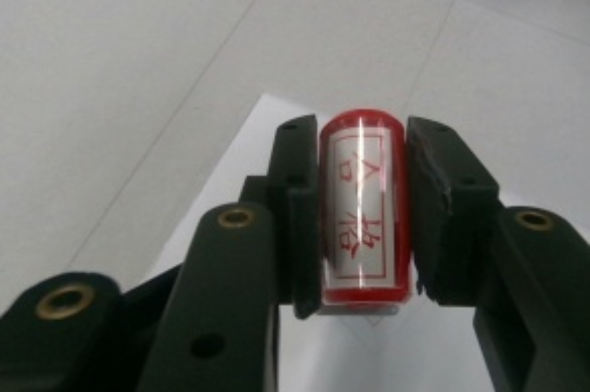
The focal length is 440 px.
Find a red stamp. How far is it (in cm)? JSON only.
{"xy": [364, 205], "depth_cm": 10.2}
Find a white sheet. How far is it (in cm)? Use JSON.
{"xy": [388, 378], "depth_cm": 15.4}
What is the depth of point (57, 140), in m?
0.187
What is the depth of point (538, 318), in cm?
6.2
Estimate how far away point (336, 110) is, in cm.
19.8
